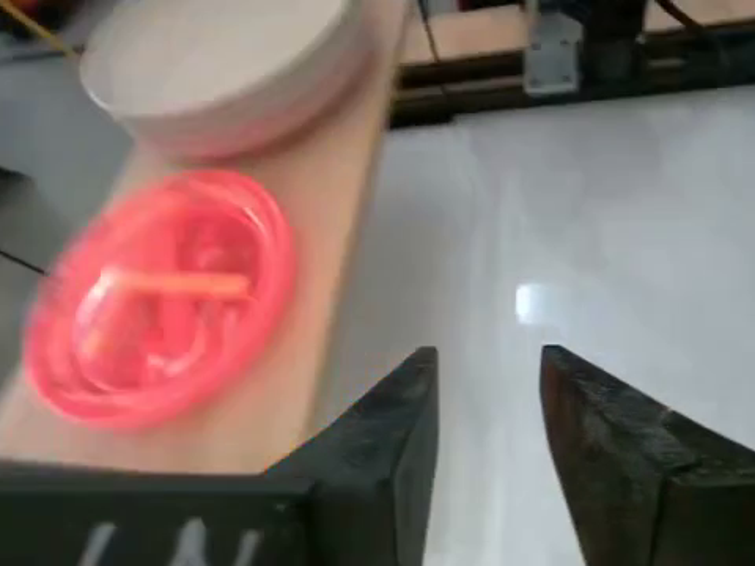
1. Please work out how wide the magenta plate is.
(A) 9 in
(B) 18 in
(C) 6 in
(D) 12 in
C
